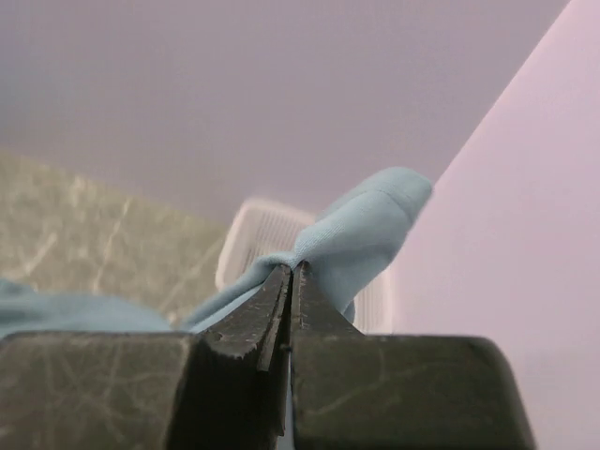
Input: What's the distance from my viewpoint to the point at (193, 233)?
A. 1604 millimetres
B. 417 millimetres
C. 3146 millimetres
D. 818 millimetres
Output: D. 818 millimetres
Input: Please determine whether the point at (553, 62) is closer to the camera than the point at (295, 189).
A. No
B. Yes
Output: B. Yes
Input: Which of the point at (89, 236) and the point at (480, 221) is at the greater distance from the camera?
A. the point at (89, 236)
B. the point at (480, 221)
Output: A. the point at (89, 236)
Input: Calculate the distance from the point at (89, 236) to the point at (295, 189).
A. 424 millimetres
B. 1235 millimetres
C. 724 millimetres
D. 249 millimetres
Output: A. 424 millimetres
Input: Report the point-to-point distance between the point at (110, 198) and the point at (193, 233).
A. 199 millimetres
B. 96 millimetres
Output: A. 199 millimetres
Input: what is distance of the point at (110, 198) to the camera
A. 808 millimetres
B. 1475 millimetres
Output: A. 808 millimetres
